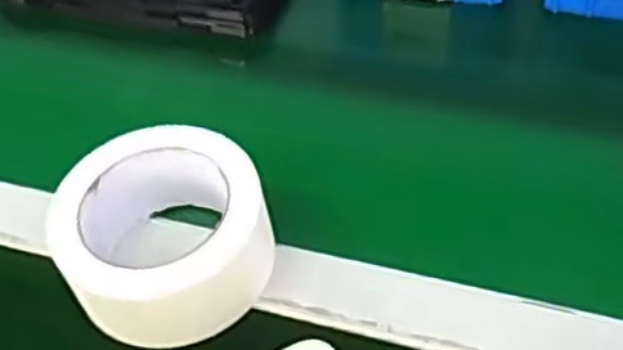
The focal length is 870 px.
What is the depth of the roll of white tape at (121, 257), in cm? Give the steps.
Edges: (44, 238), (275, 238)
Real size ≈ 12.5 cm
Apparent size = 275 − 44 = 231 px
Depth = focal length × real size / apparent size = 870 × 12.5 / 231 = 47.1 cm
